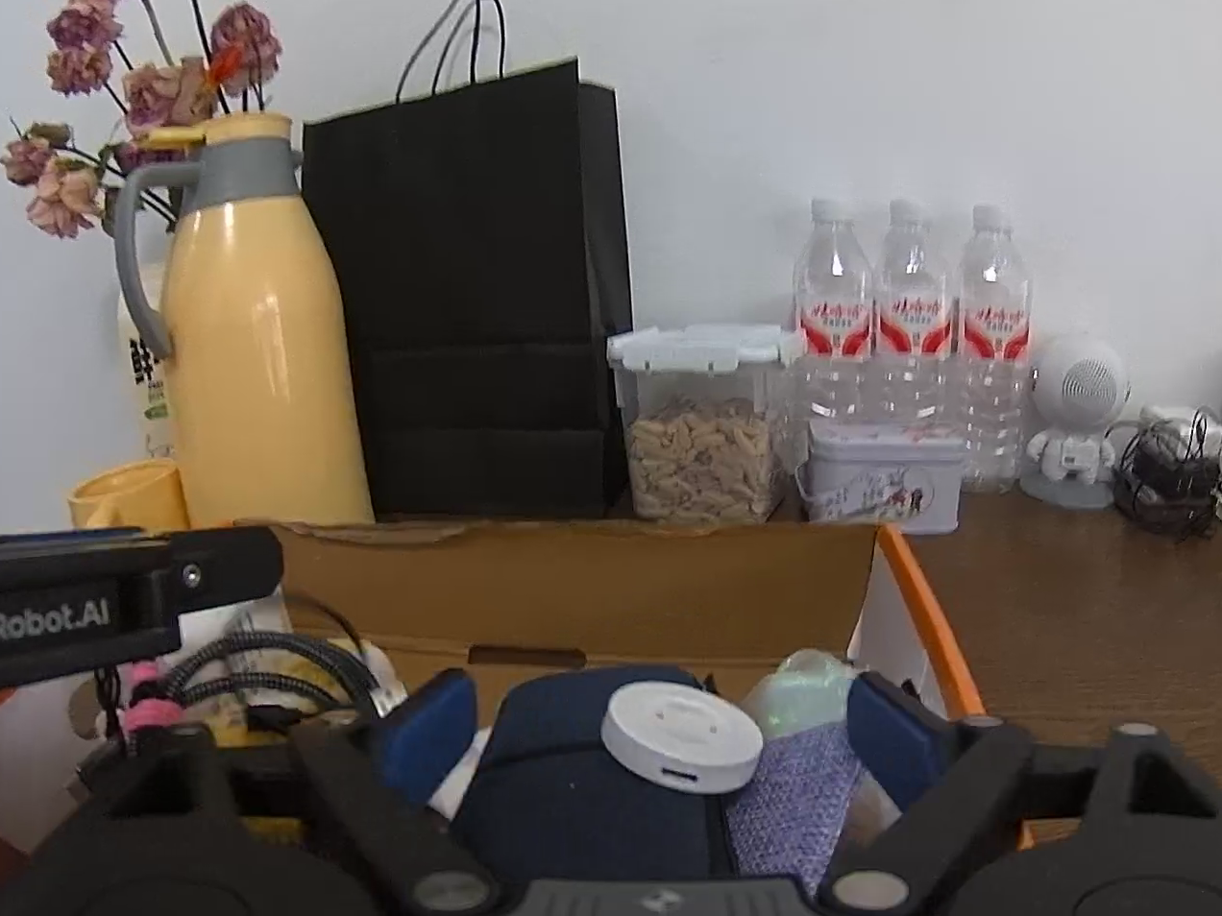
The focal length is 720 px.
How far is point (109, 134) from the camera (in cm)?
59.3
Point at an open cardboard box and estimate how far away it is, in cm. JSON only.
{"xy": [587, 589], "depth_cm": 32.1}
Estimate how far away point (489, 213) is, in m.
0.466
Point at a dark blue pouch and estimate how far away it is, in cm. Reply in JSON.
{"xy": [568, 790], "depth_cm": 16.2}
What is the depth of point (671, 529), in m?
0.308
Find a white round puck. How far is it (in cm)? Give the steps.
Pixel: (683, 737)
Edges: (603, 718), (759, 759)
Size in pixels = √((759 − 603)² + (759 − 718)²) = 161 px
Real size ≈ 4.0 cm
Depth = focal length × real size / size in pixels = 720 × 4.0 / 161 = 17.9 cm
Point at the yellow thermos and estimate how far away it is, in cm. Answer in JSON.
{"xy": [260, 339], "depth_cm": 39.1}
